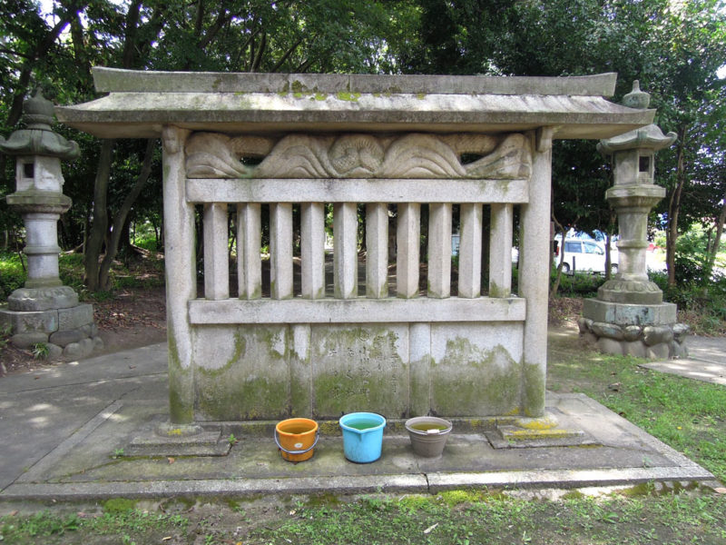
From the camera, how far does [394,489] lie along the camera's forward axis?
9.95 feet

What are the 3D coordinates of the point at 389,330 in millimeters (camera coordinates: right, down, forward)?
(217, 467, 3768)

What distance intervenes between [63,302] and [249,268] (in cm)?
480

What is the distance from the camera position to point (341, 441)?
3.65 m

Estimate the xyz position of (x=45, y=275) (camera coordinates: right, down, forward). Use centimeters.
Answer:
(-478, 5, 700)

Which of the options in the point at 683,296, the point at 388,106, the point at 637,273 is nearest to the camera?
the point at 388,106

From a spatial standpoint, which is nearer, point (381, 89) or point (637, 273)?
point (381, 89)

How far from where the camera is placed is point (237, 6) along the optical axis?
8.76 meters

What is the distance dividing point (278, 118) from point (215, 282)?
135 centimetres

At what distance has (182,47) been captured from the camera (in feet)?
27.3

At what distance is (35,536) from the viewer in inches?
103

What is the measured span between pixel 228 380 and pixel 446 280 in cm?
194

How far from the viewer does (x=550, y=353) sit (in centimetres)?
704

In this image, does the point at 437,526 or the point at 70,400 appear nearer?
the point at 437,526

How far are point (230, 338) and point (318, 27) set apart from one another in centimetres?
741

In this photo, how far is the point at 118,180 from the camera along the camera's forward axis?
14141 mm

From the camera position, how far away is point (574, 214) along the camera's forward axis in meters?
11.6

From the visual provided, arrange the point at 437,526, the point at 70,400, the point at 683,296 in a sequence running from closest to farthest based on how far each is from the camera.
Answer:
1. the point at 437,526
2. the point at 70,400
3. the point at 683,296

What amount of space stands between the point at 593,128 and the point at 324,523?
345 cm

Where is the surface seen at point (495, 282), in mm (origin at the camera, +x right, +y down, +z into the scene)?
(1097, 79, 3832)

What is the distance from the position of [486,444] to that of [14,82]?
10453mm

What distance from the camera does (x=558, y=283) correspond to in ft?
37.8
